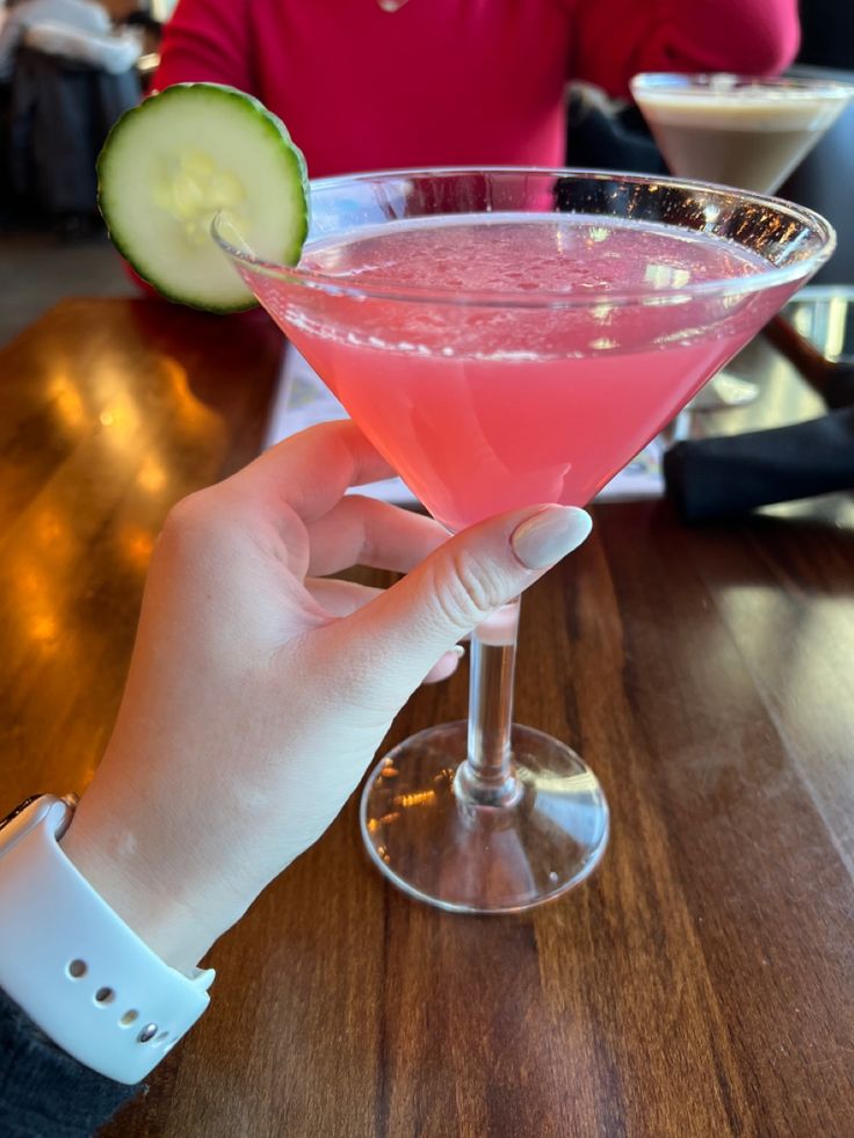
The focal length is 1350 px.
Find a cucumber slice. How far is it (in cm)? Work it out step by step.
Pixel: (202, 183)
Endpoints: (179, 84), (228, 311)
Size in the image = sqrt((228 - 179)**2 + (311 - 84)**2) = 232 px
Actual size ~ 4.6 cm
Distance = focal length * actual size / size in the image = 1350 * 4.6 / 232 = 26.8 cm
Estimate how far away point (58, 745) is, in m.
0.289
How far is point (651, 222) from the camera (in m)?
0.305
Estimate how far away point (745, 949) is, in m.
0.252
